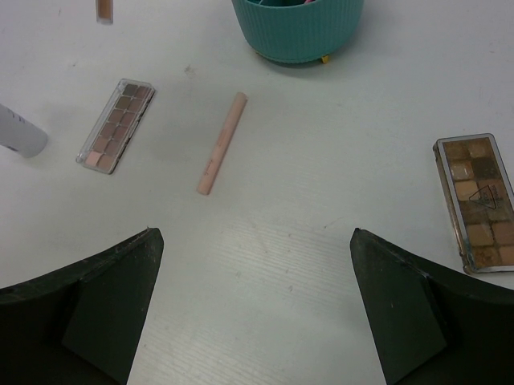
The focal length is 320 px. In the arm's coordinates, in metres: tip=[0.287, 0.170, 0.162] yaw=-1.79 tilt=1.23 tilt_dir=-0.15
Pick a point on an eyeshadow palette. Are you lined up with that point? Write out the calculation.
Eyeshadow palette: pixel (477, 188)
Where the gripper would land if it went straight down: (291, 275)
Gap right in the image ≈ 0.175 m
Gap up in the image ≈ 0.072 m
Image right, in the arm's axes = (cos(yaw), sin(yaw)) = (cos(-1.79), sin(-1.79)) = (-0.217, -0.976)
Image up, in the arm's axes = (-sin(yaw), cos(yaw)) = (0.976, -0.217)
Move = gap right × image right + gap up × image up = 0.175 × (-0.217, -0.976) + 0.072 × (0.976, -0.217) = (0.032, -0.186) m
Target = tip + move = (0.287, 0.170) + (0.032, -0.186) = (0.319, -0.016) m
Distance to move = √(0.032² + (-0.186)²) = 0.189 m
Lined up (within 0.02 m)? 0.189 ≥ 0.02, so no
